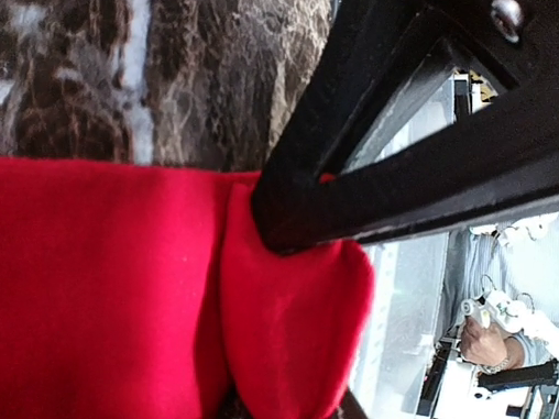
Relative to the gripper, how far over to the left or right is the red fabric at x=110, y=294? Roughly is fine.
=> 3 centimetres left
